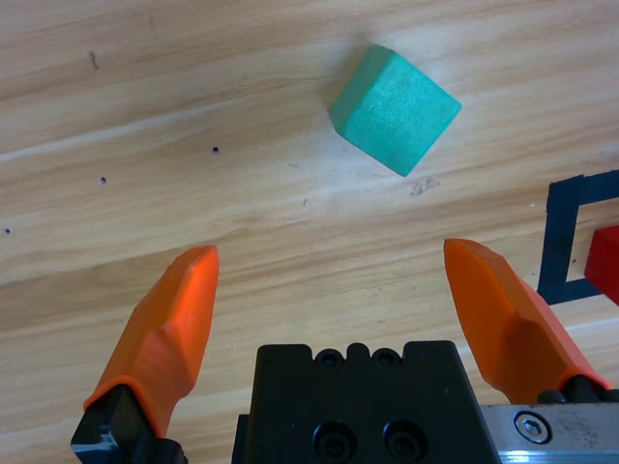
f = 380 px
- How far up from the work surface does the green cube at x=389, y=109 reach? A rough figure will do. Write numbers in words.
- four centimetres
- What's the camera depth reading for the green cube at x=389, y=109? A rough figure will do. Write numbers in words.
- sixteen centimetres
